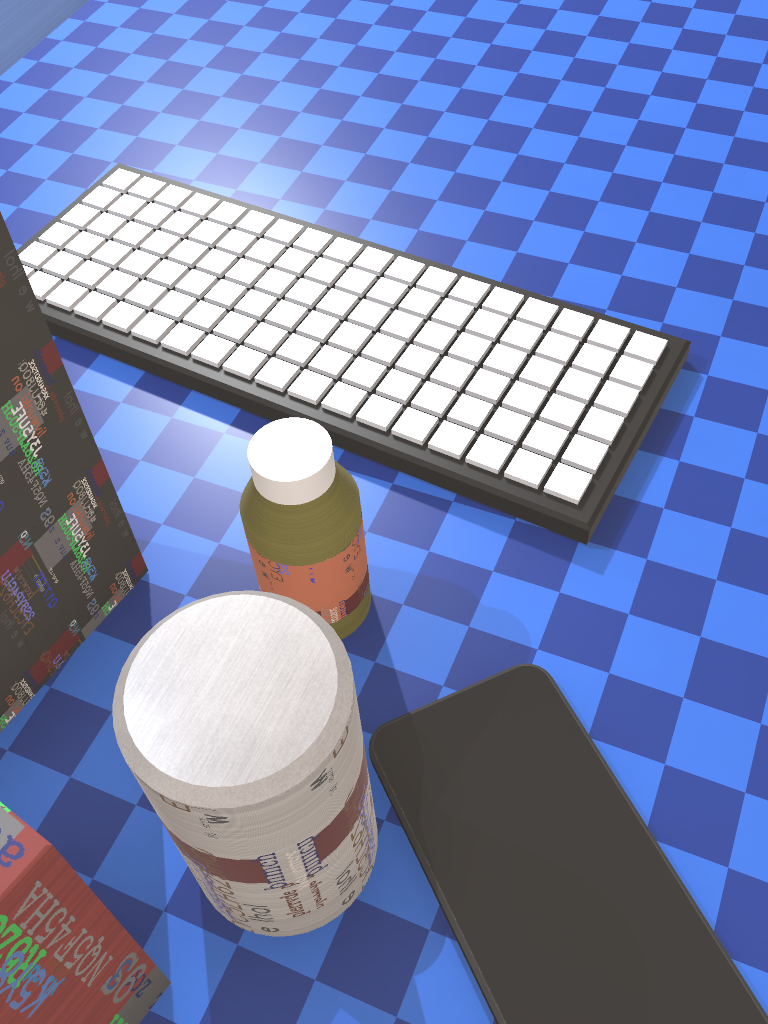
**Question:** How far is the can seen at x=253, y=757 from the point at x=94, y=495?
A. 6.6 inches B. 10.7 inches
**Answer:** A

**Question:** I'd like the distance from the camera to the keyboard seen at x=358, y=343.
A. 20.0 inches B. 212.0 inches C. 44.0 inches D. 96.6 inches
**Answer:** A

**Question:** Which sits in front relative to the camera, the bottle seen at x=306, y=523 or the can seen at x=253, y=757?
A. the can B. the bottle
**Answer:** A

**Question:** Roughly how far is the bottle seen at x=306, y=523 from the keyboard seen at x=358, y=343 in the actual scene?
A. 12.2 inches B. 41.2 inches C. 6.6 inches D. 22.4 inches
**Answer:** C

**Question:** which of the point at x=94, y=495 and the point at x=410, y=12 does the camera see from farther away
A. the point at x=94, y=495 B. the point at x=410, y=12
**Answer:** B

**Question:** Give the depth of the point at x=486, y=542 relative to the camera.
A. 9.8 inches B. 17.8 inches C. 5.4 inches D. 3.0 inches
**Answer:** B

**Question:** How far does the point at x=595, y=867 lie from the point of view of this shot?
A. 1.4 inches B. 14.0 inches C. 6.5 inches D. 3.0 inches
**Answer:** B

